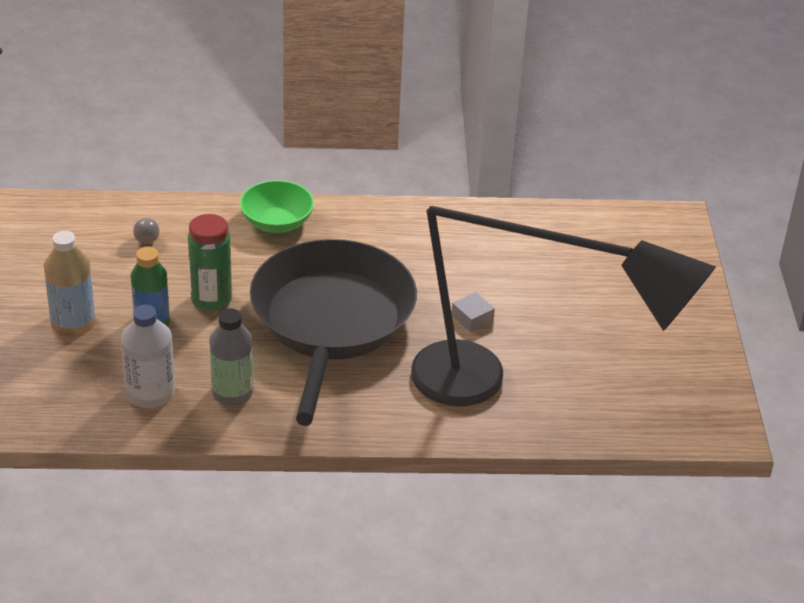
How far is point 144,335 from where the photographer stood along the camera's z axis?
7.363 ft

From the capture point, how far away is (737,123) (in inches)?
170.55

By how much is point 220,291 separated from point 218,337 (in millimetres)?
192

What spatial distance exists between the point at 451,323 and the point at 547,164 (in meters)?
1.894

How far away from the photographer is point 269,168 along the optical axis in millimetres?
4105

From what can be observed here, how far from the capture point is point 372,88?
13.328ft

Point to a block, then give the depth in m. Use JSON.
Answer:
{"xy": [473, 312], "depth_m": 2.452}

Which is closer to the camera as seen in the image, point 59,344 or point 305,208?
point 59,344

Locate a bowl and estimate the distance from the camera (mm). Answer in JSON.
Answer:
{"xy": [276, 206], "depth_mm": 2656}

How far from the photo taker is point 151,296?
2.383 meters

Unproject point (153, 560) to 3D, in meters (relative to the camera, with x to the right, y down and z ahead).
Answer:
(-0.460, 0.481, 3.159)

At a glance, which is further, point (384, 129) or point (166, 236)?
point (384, 129)

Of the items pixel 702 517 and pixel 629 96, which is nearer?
pixel 702 517

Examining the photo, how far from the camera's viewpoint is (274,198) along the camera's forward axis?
8.719ft

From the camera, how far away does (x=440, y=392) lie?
91.77 inches

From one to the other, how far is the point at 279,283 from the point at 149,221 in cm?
22.5

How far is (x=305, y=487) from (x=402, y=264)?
938 millimetres

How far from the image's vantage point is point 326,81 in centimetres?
404.6

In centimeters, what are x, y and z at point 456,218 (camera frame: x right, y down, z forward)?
(7.1, -10.7, 220.7)
